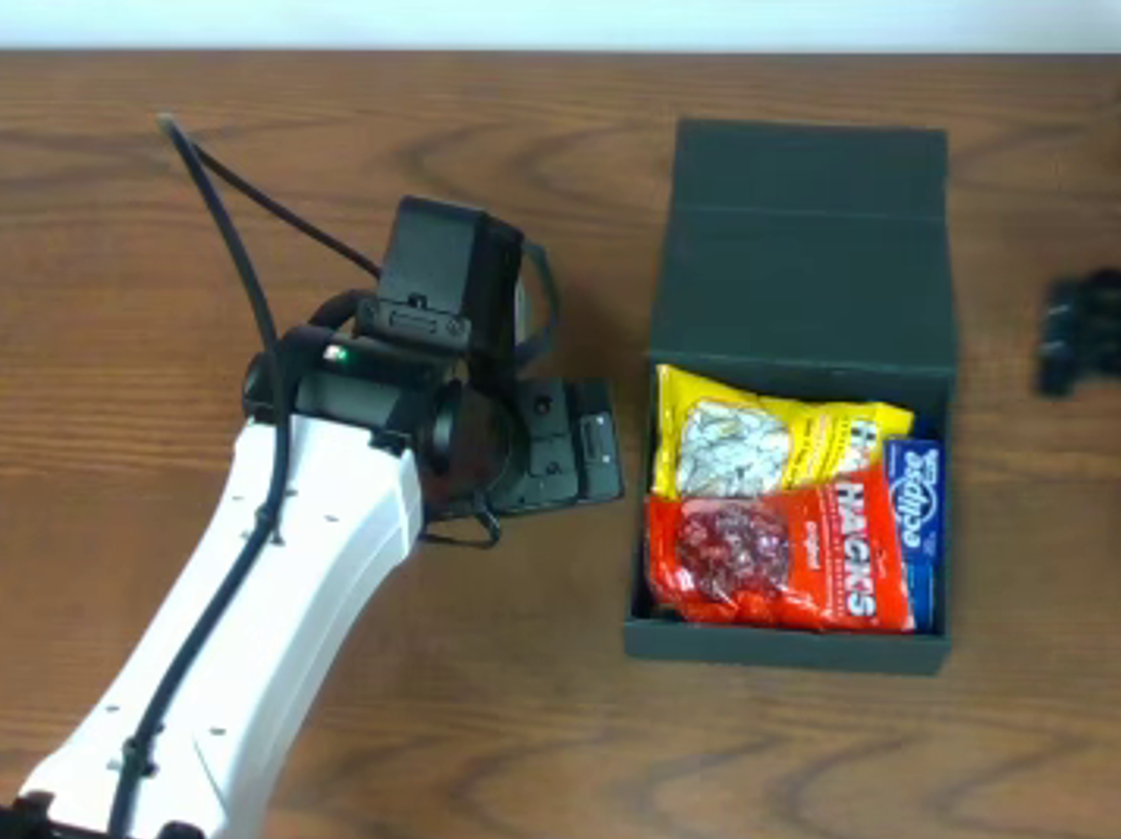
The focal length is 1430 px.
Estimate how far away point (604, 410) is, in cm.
75.7
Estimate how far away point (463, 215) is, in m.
0.615
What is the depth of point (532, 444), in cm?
73.4
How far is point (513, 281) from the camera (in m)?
0.653
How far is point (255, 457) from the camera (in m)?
0.526
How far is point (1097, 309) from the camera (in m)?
0.764
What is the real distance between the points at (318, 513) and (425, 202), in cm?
17.3
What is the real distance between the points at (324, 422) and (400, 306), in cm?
9.6
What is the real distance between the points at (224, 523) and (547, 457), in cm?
24.3
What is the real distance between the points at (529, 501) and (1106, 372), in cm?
30.9
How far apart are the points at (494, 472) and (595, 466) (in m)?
0.075
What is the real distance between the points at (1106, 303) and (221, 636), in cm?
49.4
